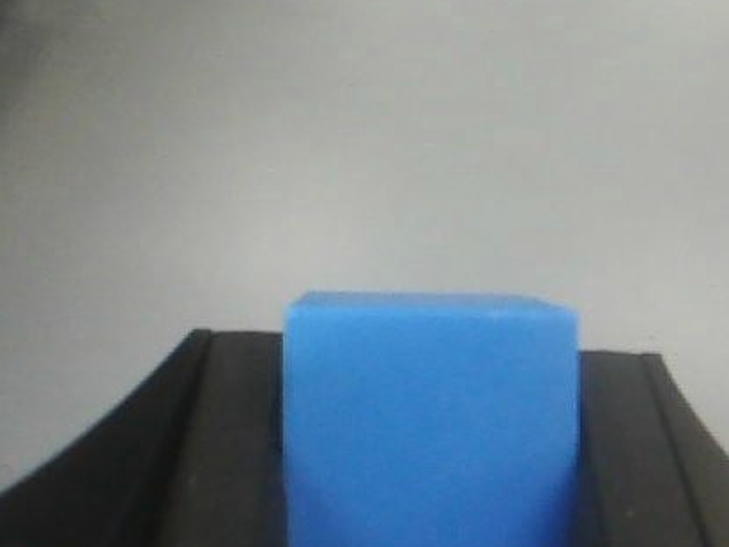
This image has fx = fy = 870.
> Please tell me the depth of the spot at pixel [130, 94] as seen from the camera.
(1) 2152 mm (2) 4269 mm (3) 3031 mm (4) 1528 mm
4
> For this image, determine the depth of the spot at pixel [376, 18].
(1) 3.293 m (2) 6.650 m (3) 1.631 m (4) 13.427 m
3
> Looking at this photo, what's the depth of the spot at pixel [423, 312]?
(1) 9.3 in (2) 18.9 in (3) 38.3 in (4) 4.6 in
4
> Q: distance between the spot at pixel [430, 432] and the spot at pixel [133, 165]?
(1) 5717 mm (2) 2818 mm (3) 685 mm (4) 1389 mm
4
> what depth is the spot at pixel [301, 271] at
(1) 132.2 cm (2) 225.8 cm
1
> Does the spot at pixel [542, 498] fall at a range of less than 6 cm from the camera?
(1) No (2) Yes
1
